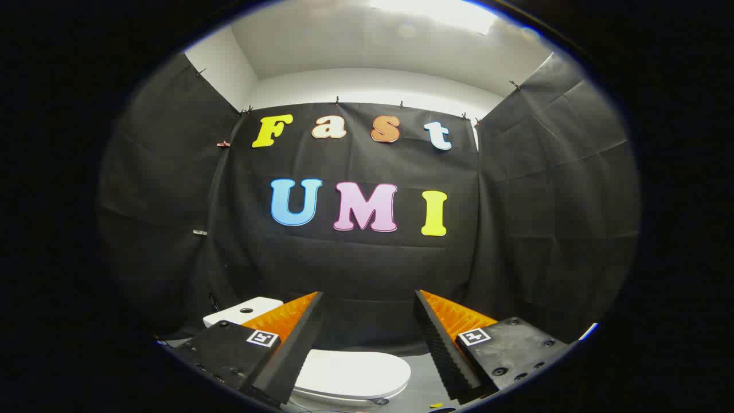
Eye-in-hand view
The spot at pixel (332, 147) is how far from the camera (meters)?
Looks like 1.198 meters.
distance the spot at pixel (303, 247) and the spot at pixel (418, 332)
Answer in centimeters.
Somewhere around 90.0 centimeters.
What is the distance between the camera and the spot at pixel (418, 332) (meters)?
It's about 0.886 meters away.
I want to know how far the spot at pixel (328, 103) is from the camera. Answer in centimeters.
About 135.7 centimeters from the camera.
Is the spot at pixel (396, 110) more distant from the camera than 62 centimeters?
yes
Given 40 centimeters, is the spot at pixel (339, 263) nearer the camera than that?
no
